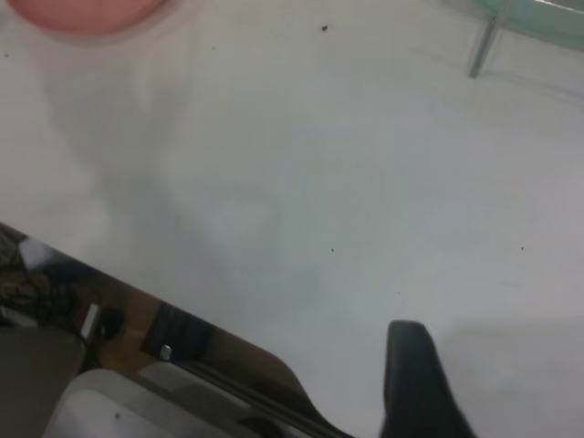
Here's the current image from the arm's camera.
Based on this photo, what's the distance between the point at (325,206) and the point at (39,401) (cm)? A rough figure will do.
87 cm

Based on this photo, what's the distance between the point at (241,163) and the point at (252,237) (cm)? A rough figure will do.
6 cm

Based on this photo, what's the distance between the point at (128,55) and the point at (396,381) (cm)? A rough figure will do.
44 cm

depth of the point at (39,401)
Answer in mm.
1042 mm

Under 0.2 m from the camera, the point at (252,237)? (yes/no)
no

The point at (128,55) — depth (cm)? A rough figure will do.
47 cm

